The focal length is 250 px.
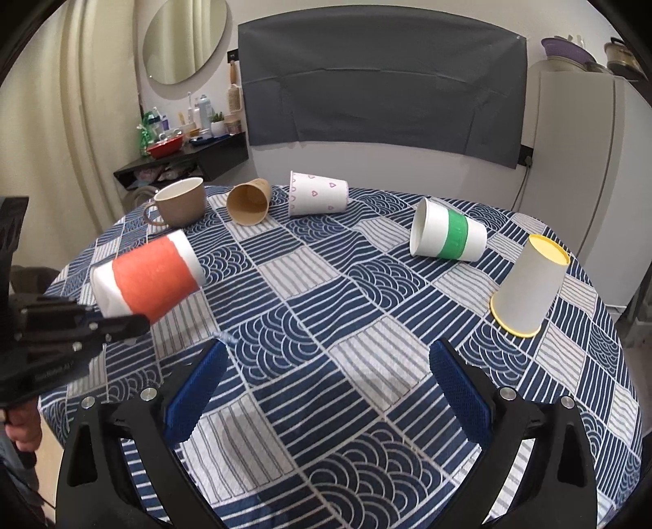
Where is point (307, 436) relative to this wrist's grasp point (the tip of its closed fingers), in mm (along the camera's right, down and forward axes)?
(-14, 81, 20)

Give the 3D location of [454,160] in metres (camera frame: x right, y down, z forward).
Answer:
(0.505, -0.432, 0.815)

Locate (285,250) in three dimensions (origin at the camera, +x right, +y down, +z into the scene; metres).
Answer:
(-0.052, -0.026, 0.325)

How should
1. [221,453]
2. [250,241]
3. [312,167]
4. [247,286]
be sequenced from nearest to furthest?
[221,453] → [247,286] → [250,241] → [312,167]

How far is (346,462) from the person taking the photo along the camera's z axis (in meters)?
0.133

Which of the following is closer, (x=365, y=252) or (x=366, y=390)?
(x=366, y=390)

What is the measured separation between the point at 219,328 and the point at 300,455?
5.65 inches

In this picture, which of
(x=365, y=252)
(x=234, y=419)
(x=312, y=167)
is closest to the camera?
(x=234, y=419)

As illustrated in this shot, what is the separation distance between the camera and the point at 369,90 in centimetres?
73.3

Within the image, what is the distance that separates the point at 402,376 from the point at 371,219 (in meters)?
0.256

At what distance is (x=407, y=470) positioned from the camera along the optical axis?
124mm

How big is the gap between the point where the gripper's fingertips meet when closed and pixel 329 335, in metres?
0.093

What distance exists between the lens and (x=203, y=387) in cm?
8.3

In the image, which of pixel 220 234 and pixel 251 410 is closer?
pixel 251 410

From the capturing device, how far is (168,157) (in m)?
0.784

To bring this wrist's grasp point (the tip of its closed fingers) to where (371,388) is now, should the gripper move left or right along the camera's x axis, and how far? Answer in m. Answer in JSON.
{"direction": "right", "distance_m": 0.035}

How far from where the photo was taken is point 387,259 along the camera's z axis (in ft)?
1.001

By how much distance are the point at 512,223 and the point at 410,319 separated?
1.132 feet

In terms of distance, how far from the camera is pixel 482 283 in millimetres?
260

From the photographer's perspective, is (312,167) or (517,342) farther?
(312,167)

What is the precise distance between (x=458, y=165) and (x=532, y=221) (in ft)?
1.811

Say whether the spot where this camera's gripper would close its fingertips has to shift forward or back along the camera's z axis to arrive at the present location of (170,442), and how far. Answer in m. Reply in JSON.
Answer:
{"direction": "back", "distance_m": 0.078}

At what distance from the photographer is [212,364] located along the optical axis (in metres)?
0.094

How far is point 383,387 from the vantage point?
17.9 centimetres

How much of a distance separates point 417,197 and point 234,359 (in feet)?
1.372

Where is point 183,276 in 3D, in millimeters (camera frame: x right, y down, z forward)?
(-109, 4, 170)

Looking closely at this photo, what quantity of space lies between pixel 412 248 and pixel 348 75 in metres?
0.795
